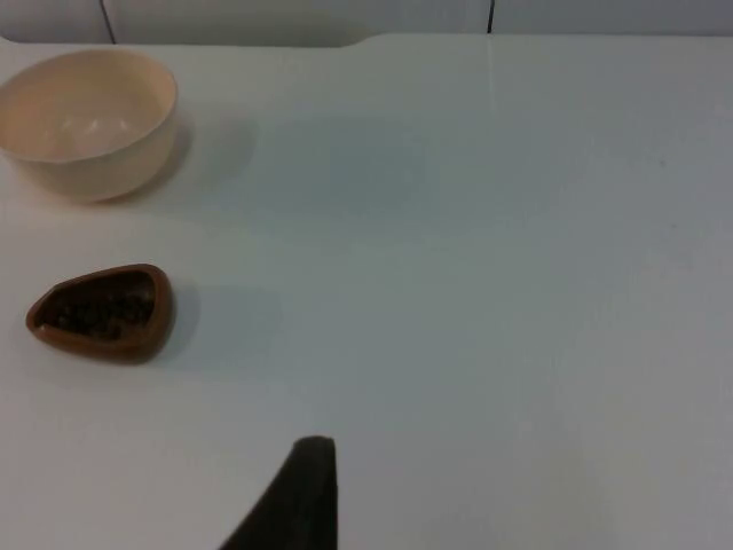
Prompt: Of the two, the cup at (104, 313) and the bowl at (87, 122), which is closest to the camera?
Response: The cup is nearer the lens.

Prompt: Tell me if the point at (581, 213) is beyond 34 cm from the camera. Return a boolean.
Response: True

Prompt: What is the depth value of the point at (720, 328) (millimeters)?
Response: I'd say 474 mm.

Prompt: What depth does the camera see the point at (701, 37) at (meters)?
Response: It's about 0.712 m away.

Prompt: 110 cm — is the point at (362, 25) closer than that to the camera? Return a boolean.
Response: True

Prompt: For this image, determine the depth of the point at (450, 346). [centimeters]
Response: I'd estimate 46.7 cm.

